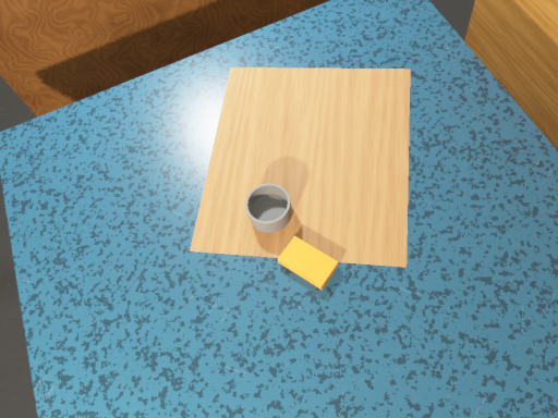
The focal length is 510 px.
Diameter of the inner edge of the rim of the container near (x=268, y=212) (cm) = 4.8 cm
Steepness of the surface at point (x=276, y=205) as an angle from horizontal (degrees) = 0 deg
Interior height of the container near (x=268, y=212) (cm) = 2.0 cm
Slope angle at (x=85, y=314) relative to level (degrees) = 0 deg
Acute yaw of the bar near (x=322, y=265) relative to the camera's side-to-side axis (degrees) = 36 deg
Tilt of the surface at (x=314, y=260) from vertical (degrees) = 90 deg
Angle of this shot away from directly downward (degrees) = 28 deg
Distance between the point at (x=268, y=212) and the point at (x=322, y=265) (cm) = 9.6 cm
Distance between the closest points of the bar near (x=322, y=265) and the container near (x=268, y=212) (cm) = 2.1 cm
